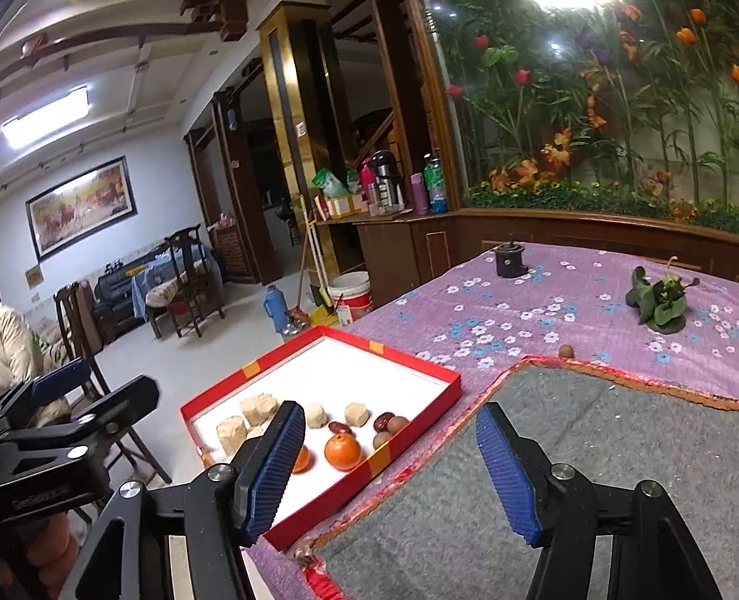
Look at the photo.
Is the distance from the camera to point (588, 225) greater than the distance to point (511, 457)? Return a boolean.
Answer: true
Is the distance from the camera to point (281, 288) greater than the distance to point (322, 96)? Return a boolean.
Answer: true
Is the distance from the camera to point (408, 265) greater than the distance to point (222, 343)? Return a boolean.
Answer: false
Could you check if point (364, 275) is closer to the camera than 600cm? Return a boolean.
Answer: true
How far is it from point (408, 265) over to point (222, 343) in cm?
Answer: 175
